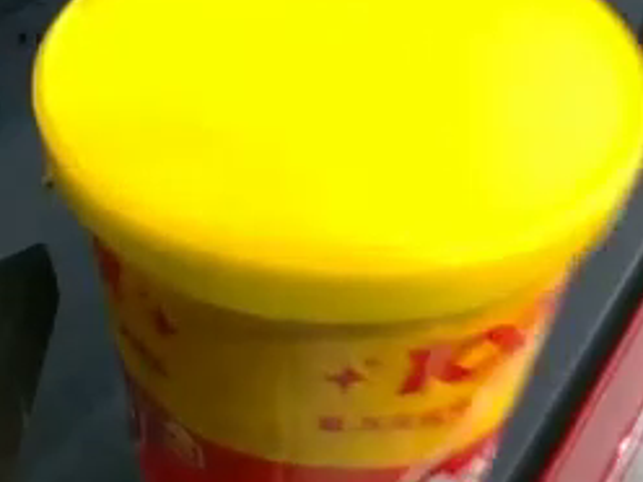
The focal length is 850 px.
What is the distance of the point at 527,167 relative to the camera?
0.092 metres

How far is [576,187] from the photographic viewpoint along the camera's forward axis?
0.091 m

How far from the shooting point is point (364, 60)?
0.335ft

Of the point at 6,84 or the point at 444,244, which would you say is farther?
the point at 6,84

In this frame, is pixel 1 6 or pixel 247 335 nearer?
pixel 247 335

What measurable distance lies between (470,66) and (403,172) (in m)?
0.020

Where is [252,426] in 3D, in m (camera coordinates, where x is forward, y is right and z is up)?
(0.105, -0.008, -0.023)

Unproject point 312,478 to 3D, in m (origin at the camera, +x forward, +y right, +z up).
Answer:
(0.111, -0.001, -0.032)

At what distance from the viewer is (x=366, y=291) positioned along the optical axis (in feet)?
0.276

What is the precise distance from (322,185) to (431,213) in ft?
0.038

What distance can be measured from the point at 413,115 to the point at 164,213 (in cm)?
3.0

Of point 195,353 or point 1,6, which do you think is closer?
point 195,353

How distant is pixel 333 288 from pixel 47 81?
0.137ft

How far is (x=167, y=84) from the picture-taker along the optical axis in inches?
3.87

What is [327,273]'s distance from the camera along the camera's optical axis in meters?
0.083

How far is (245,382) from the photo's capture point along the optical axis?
0.327 feet

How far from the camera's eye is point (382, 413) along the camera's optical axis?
10.1 cm

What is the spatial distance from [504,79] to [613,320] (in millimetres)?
266

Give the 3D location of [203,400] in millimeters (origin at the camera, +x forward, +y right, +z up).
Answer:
(107, -15, -20)

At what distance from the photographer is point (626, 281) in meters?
0.359
